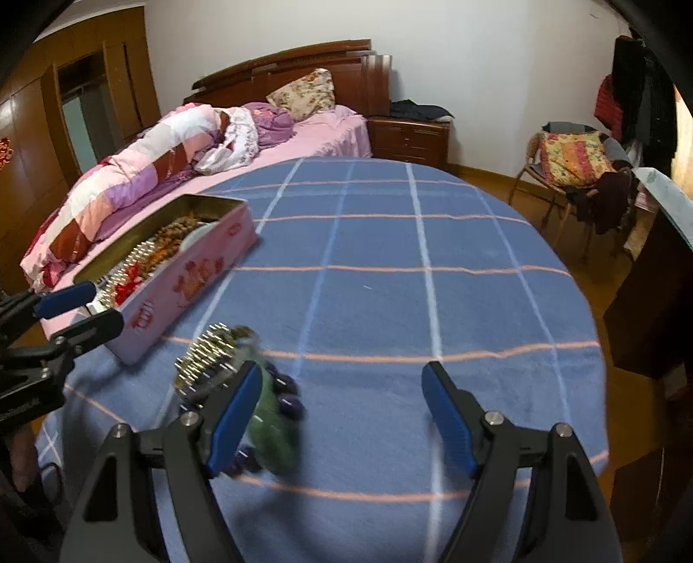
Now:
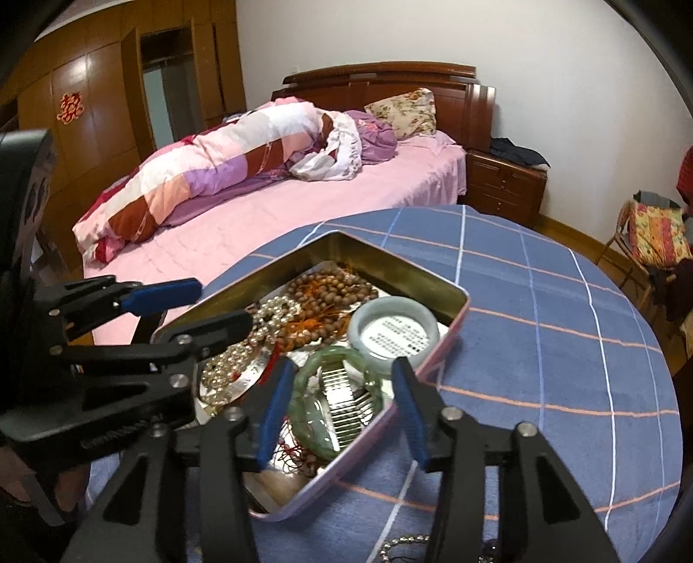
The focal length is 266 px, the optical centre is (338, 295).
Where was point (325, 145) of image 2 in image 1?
[223, 140]
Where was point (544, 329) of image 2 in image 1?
[346, 218]
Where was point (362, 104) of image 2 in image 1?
[264, 95]
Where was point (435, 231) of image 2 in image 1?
[270, 178]
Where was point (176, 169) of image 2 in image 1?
[97, 189]
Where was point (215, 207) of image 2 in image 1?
[135, 215]
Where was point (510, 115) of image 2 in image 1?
[411, 78]
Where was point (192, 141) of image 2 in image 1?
[108, 161]
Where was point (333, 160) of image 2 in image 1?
[230, 151]
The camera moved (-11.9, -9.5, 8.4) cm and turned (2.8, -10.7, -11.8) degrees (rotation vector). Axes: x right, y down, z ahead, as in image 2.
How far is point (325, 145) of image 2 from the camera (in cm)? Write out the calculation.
Match in image 1: (223, 140)
Lens distortion: too large to triangulate
Depth ≈ 96.9 cm
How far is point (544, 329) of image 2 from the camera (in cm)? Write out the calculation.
Match in image 1: (346, 218)
Lens distortion: too large to triangulate
Depth ≈ 19.7 cm
